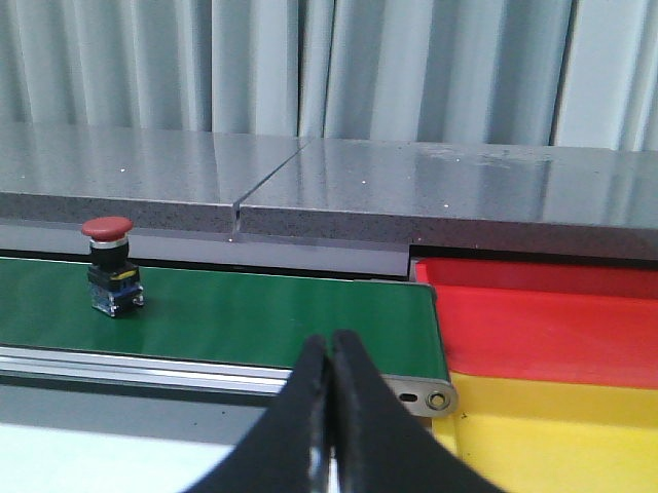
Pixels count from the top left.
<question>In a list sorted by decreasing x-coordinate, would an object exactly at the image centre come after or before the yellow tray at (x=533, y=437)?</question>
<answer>After.</answer>
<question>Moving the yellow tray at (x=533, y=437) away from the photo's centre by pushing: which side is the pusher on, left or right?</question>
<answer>Left.</answer>
